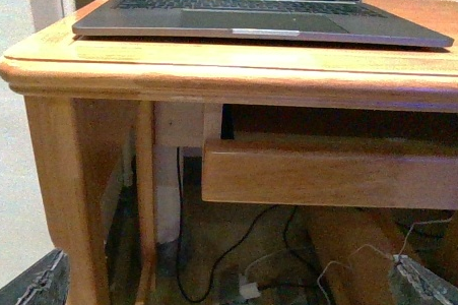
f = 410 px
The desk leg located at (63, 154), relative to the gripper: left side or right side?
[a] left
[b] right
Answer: a
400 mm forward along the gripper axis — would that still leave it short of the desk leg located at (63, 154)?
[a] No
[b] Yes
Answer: a
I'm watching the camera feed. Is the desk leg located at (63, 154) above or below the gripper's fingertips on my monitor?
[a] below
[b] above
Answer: b
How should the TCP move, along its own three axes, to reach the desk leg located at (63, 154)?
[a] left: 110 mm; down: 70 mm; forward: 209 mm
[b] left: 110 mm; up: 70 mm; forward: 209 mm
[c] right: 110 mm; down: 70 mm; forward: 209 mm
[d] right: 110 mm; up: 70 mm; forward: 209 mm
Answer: a
